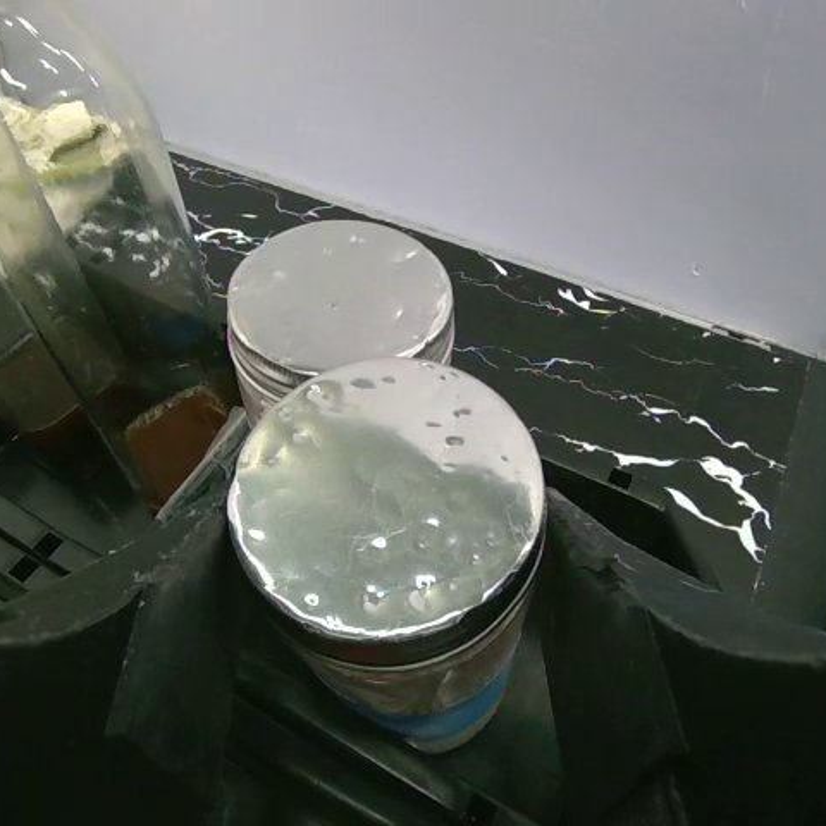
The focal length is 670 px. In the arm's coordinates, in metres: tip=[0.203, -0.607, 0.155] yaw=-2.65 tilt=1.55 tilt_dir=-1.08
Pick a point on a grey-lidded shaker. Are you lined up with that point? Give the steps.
Grey-lidded shaker: pixel (388, 498)
Going straight down, the gripper lands at: (398, 506)
Gap right in the image ≈ -0.002 m
Gap up in the image ≈ -0.017 m
Image right, in the arm's axes = (cos(yaw), sin(yaw)) = (cos(-2.65), sin(-2.65)) = (-0.882, -0.472)
Image up, in the arm's axes = (-sin(yaw), cos(yaw)) = (0.472, -0.882)
Move = gap right × image right + gap up × image up = -0.002 × (-0.882, -0.472) + (-0.017) × (0.472, -0.882) = (-0.006, 0.016) m
New position = tip + move = (0.203, -0.607) + (-0.006, 0.016) = (0.197, -0.591) m
Length of the move = √((-0.006)² + 0.016²) = 0.017 m
Lined up (within 0.02 m)? 0.017 < 0.02, so yes
